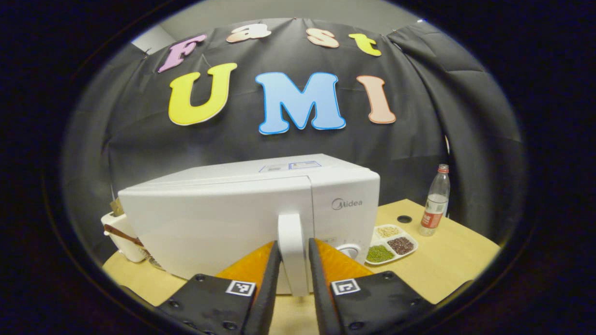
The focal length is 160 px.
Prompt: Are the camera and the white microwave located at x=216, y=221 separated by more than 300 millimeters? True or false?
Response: false

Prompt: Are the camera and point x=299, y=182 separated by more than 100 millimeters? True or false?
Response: true

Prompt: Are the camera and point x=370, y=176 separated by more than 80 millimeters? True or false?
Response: true

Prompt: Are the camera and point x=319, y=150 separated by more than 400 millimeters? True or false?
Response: true

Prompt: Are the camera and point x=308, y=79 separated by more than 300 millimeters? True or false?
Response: true

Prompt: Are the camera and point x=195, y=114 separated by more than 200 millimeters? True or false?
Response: true

